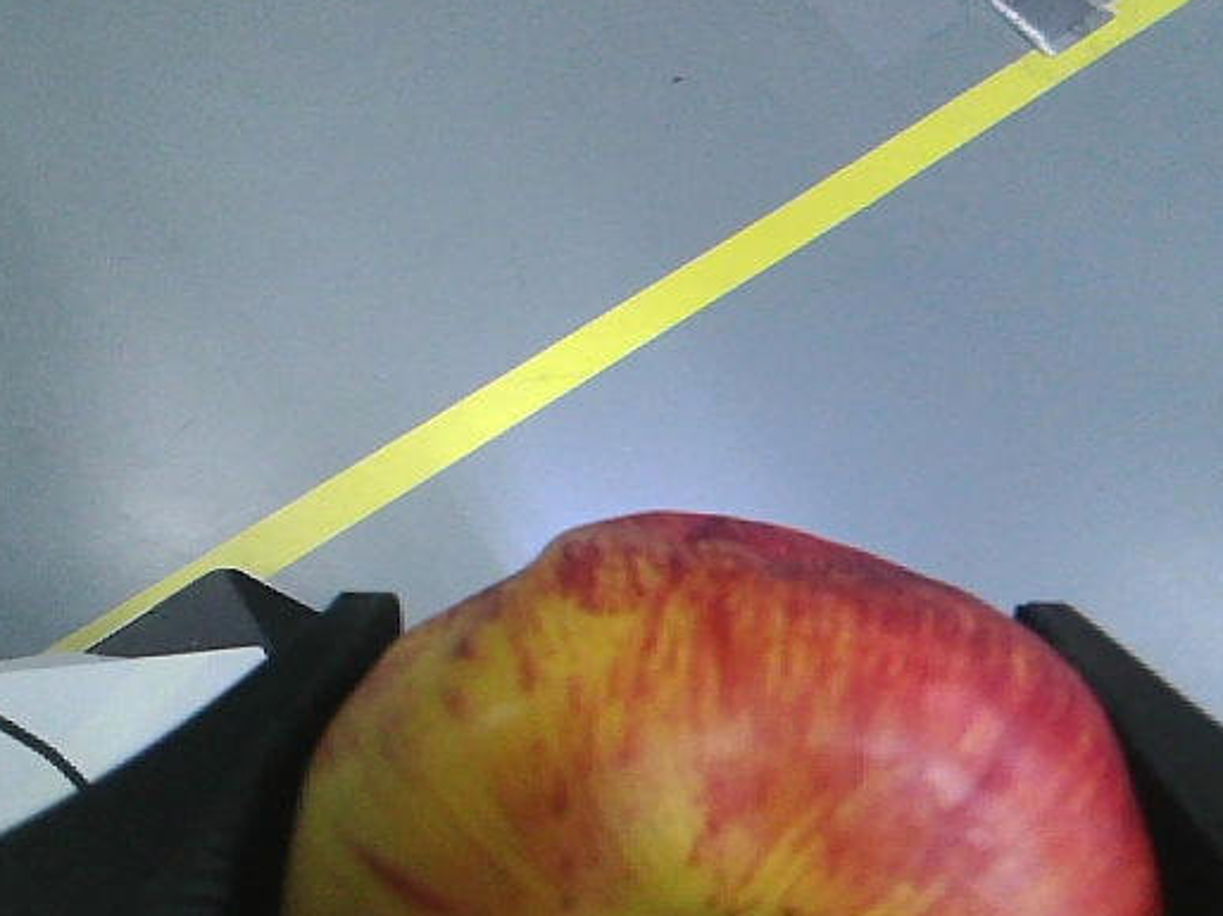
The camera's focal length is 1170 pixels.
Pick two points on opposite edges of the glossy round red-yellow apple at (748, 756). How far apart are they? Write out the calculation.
True span ≈ 6.4 cm
Opposite edges: (315, 756), (1121, 756)
Apparent span = 1121 − 315 = 806 px
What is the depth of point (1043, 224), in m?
1.318
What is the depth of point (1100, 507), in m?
1.180
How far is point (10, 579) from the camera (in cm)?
109.5
